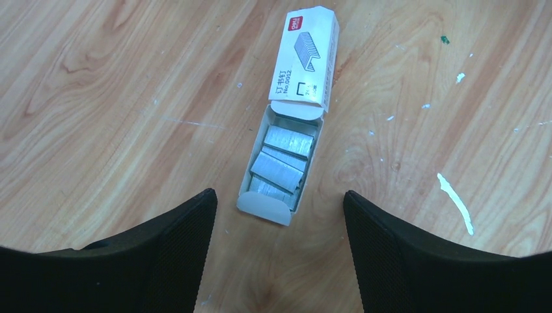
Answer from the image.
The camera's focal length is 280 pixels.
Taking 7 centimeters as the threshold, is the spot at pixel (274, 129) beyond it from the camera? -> yes
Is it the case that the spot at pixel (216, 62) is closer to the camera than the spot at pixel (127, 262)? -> no
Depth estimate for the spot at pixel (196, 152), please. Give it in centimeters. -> 17.1 centimeters
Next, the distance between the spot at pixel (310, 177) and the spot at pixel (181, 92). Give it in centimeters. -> 9.9 centimeters
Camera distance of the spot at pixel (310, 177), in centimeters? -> 15.9 centimeters
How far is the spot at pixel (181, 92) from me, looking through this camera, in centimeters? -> 18.1 centimeters
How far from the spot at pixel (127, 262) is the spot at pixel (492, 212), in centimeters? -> 16.5 centimeters
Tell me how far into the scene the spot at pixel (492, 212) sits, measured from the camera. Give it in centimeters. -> 14.3 centimeters
